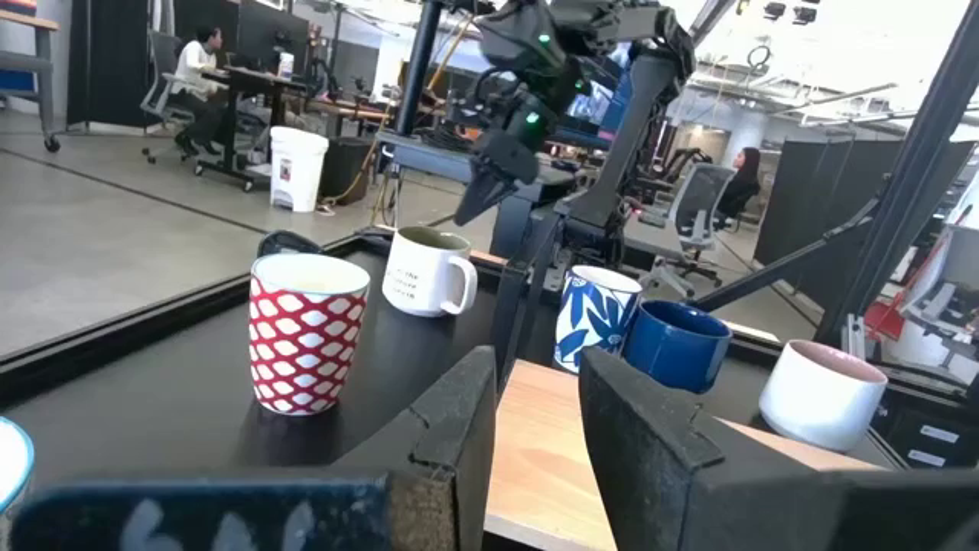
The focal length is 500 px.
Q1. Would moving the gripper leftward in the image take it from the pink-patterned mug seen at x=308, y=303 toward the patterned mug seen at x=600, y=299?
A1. no

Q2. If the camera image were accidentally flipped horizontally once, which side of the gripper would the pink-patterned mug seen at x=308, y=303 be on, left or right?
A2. right

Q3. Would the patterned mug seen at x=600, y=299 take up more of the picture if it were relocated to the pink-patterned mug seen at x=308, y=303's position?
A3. yes

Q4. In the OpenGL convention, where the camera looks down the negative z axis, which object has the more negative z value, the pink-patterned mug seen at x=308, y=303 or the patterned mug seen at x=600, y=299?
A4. the patterned mug

